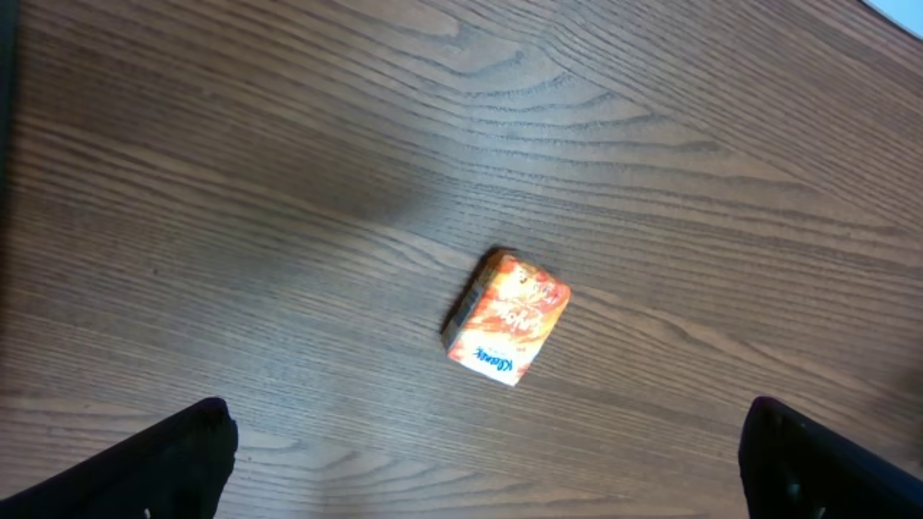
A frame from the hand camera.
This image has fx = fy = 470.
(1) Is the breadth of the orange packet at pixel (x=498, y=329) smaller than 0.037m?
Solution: No.
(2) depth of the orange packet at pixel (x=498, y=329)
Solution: Roughly 0.287m.
